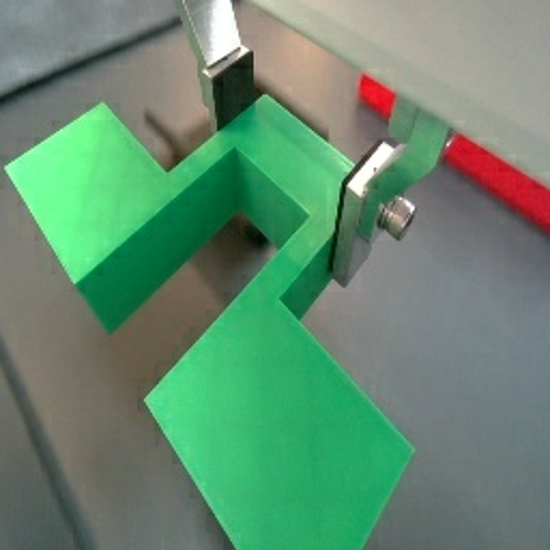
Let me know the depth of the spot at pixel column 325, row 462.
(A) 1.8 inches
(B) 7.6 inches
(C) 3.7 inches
(C)
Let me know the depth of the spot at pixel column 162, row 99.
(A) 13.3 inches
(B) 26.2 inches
(A)
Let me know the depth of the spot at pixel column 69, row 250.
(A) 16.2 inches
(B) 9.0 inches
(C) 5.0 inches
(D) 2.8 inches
(C)
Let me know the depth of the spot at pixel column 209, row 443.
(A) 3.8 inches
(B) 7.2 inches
(A)
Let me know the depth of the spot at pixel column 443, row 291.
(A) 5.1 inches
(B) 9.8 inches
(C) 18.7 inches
(B)
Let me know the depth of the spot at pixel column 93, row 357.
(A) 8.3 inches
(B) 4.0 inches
(A)
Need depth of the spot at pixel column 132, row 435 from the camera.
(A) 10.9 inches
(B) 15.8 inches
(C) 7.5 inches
(C)
